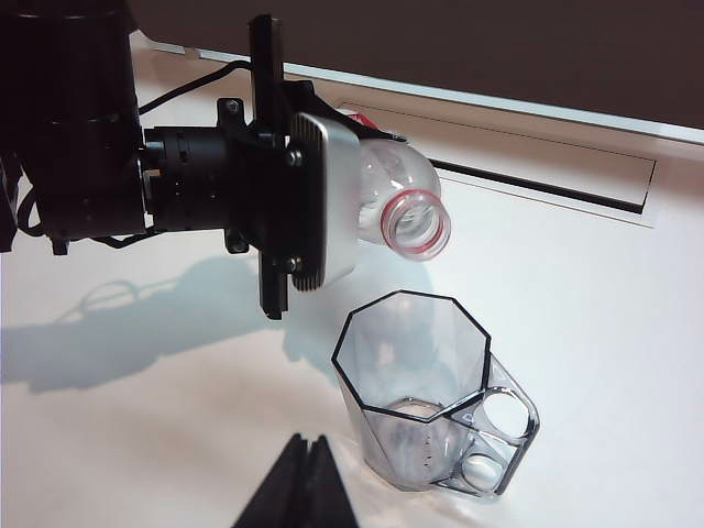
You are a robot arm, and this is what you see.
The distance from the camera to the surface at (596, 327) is 0.38 meters.
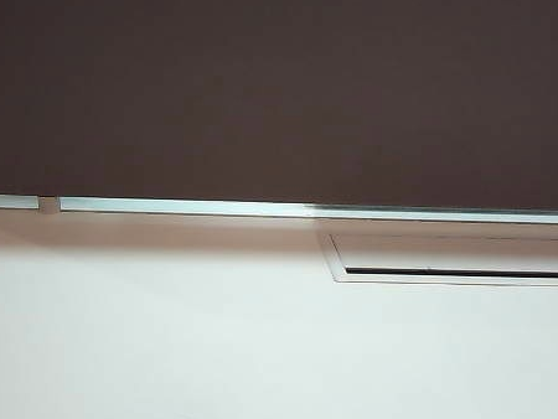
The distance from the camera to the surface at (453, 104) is 0.62 meters.
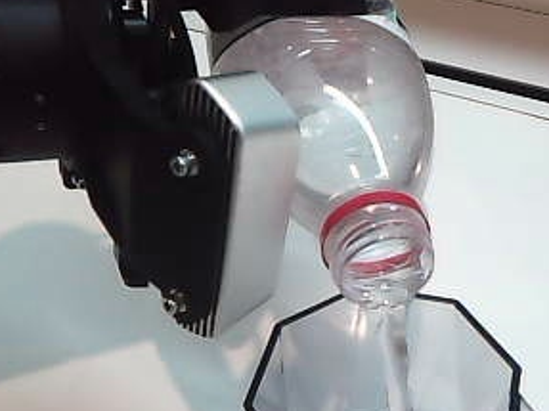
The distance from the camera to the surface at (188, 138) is 0.20 meters.
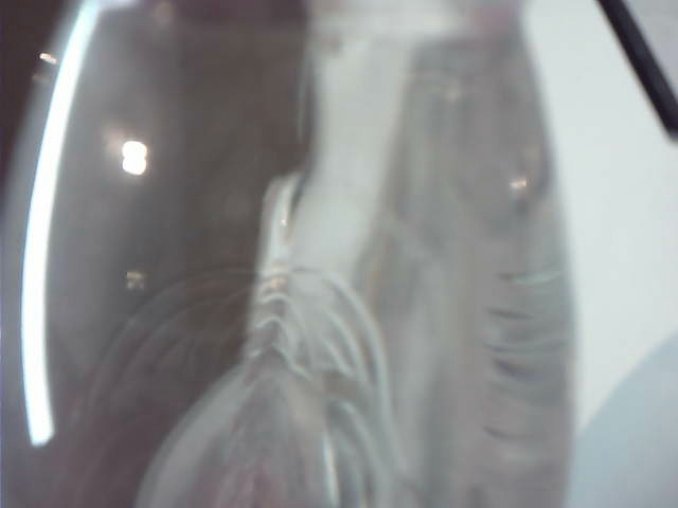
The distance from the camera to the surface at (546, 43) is 0.21 meters.
